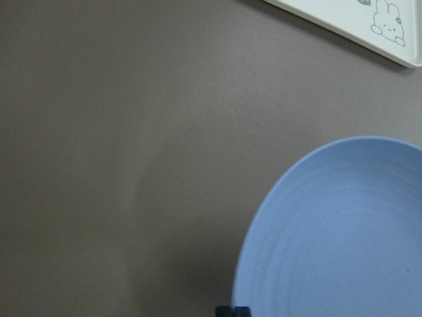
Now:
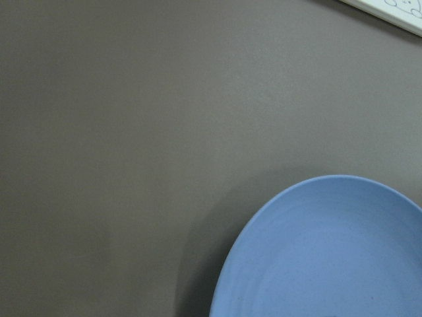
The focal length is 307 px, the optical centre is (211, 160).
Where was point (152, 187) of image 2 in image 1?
[155, 218]
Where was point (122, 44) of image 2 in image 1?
[128, 82]
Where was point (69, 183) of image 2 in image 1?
[83, 217]
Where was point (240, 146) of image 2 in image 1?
[232, 178]
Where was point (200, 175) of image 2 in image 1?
[197, 206]
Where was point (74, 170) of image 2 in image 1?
[87, 205]
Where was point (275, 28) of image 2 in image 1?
[268, 61]
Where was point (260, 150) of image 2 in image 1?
[250, 181]
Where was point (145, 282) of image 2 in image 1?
[149, 302]
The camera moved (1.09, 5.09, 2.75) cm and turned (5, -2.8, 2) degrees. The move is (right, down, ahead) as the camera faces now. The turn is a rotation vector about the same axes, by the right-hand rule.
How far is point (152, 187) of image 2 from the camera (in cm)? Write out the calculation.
Match in image 1: (155, 218)
Lens distortion: small
Corrected for the turn = (155, 218) rotated by (-5, 2.8, -2) degrees = (172, 247)
Parallax in y = 247 - 187 = 60 px
Pixels from centre = 247 - 160 = 87 px
Depth = (focal length * move down - pixels from centre * move ahead) / parallax = (307 * 5.09 - 87 * 2.75) / 60 = (1562.63 - 239.25) / 60 = 1323.38 / 60 = 22.1 cm
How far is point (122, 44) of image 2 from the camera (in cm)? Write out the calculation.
Match in image 1: (128, 82)
Lens distortion: small
Corrected for the turn = (128, 82) rotated by (-5, 2.8, -2) degrees = (143, 113)
Parallax in y = 113 - 44 = 69 px
Pixels from centre = 113 - 160 = -47 px
Depth = (focal length * move down - pixels from centre * move ahead) / parallax = (307 * 5.09 - (-47) * 2.75) / 69 = (1562.63 - (-129.25)) / 69 = 1691.88 / 69 = 24.5 cm
